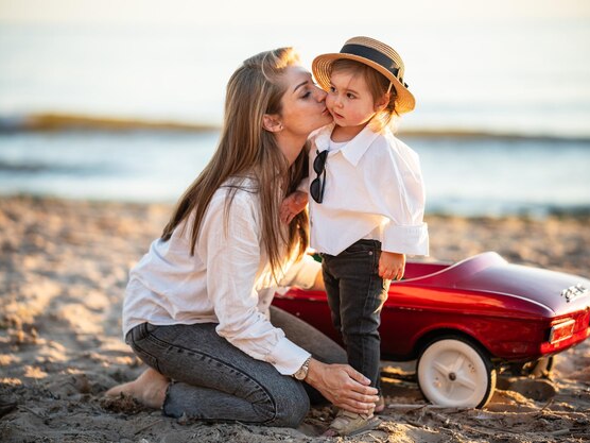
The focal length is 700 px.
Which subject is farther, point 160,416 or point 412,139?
point 412,139

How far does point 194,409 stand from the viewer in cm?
307

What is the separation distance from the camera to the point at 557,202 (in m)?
8.72

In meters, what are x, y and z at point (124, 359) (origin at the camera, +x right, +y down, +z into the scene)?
(-0.97, 0.79, 4.00)

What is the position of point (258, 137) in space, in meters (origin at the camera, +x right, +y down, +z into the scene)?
(-0.16, -0.36, 3.03)

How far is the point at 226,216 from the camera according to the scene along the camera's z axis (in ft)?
9.57

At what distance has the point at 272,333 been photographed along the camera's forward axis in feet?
9.75

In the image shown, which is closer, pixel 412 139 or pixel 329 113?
pixel 329 113

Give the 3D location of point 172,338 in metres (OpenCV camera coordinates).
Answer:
(-0.55, 0.52, 3.13)

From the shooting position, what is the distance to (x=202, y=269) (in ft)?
10.2

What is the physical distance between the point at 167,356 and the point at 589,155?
409 inches

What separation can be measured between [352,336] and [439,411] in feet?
1.76

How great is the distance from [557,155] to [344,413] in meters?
10.2

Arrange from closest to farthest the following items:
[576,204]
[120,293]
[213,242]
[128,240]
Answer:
[213,242]
[120,293]
[128,240]
[576,204]

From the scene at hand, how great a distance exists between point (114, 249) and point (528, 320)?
14.3ft

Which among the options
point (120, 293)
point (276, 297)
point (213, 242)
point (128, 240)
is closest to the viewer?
point (213, 242)

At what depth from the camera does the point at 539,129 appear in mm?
13946

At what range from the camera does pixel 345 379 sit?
290 cm

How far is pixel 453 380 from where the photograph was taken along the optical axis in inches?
125

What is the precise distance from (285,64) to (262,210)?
0.66 meters

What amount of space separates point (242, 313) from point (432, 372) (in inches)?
37.6

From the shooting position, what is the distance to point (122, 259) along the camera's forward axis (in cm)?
605

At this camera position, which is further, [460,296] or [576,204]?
[576,204]
